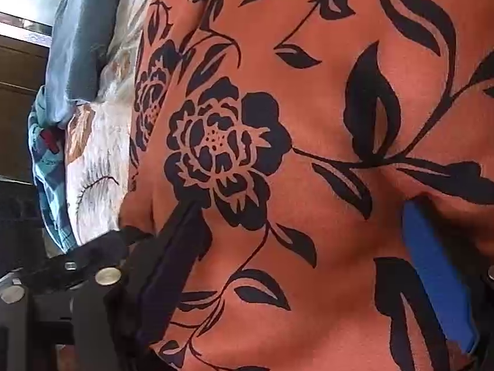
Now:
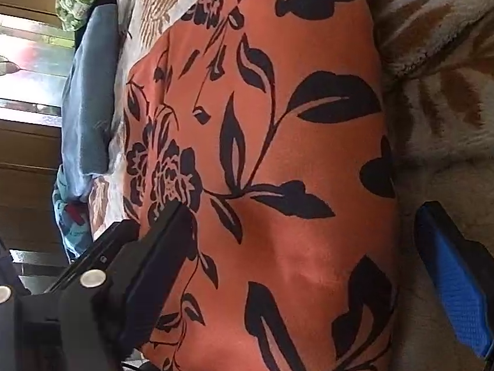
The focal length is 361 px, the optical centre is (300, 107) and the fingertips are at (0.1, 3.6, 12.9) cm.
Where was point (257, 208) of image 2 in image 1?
[405, 183]
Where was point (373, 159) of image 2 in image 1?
out of view
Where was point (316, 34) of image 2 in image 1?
out of view
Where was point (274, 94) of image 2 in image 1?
[453, 59]
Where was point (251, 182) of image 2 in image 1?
[406, 154]
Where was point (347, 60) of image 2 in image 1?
out of view
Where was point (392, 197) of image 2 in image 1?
out of view
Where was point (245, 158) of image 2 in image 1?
[400, 125]
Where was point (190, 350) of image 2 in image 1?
[228, 336]
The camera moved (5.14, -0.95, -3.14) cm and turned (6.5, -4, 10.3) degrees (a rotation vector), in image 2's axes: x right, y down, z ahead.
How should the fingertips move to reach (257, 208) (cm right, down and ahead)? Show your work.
Match in image 1: (405, 183)
Lens distortion: small
Corrected for the turn = (405, 183) rotated by (-6.5, 4, -10.3) degrees = (453, 206)
Shift in x = 453 - 257 = 196 px
Pixels from centre = 453 - 300 = 153 px
Depth = (focal length * move right - pixels from centre * move ahead) / shift = (361 * 5.14 - 153 * (-3.14)) / 196 = (1855.54 - (-480.42)) / 196 = 2335.96 / 196 = 11.9 cm
Right of the camera = (x - centre x) * depth / focal length = (257 - 300) * 11.9 / 361 = -1.4 cm
Down from the camera = (y - centre y) * depth / focal length = (208 - 107) * 11.9 / 361 = 3.3 cm
From the fingertips = (right, down, depth) - fingertips = (-1.4, 3.3, 11.9) - (0.1, 3.6, 12.9) = (-1.5, -0.3, -1.0) cm
Would the fingertips close on that exact spot? yes
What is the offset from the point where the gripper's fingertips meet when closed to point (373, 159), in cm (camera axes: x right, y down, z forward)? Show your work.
Match in image 1: out of view, so can't triangulate
Depth by eye ~ 10.9 cm
Right of the camera = (x - centre x) * depth / focal length = (373 - 300) * 10.9 / 361 = 2.2 cm
Down from the camera = (y - centre y) * depth / focal length = (159 - 107) * 10.9 / 361 = 1.6 cm
From the fingertips = (right, down, depth) - fingertips = (2.2, 1.6, 10.9) - (0.1, 3.6, 12.9) = (2.1, -2.0, -2.0) cm
Would the fingertips close on that exact spot? no
